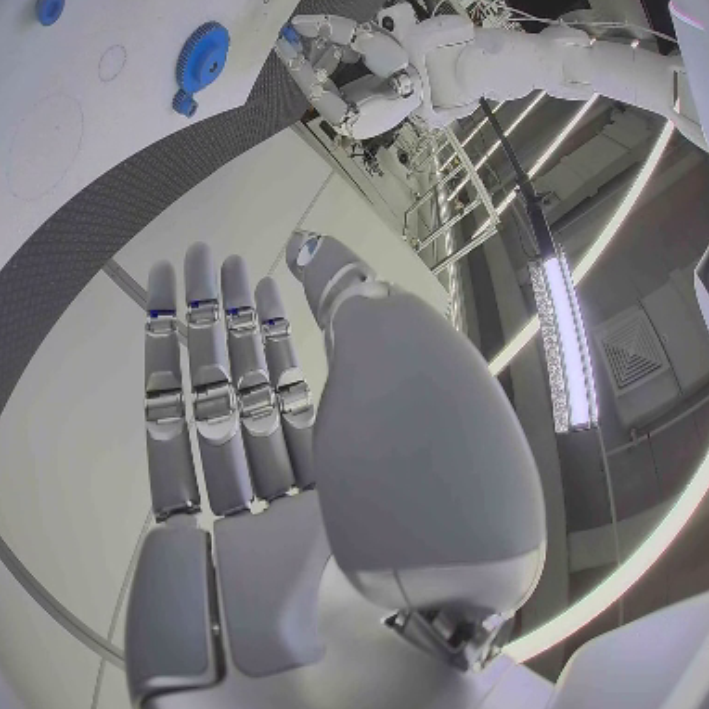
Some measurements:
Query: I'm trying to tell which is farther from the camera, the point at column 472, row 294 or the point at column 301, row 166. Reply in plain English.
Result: Of the point at column 472, row 294 and the point at column 301, row 166, the one with the larger depth is the point at column 472, row 294.
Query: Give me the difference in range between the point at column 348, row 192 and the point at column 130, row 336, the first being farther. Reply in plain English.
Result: Behind the point at column 130, row 336, at a greater camera distance, sits the point at column 348, row 192, by 19 inches.
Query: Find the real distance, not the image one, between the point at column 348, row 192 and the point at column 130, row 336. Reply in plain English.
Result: The direct distance between the point at column 348, row 192 and the point at column 130, row 336 works out to 41 inches.
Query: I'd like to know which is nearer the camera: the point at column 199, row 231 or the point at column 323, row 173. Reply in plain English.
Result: Measured from the camera, the closer of the point at column 199, row 231 and the point at column 323, row 173 is the point at column 199, row 231.
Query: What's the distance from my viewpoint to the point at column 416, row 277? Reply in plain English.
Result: The point at column 416, row 277 has a depth from the camera of 50 inches.
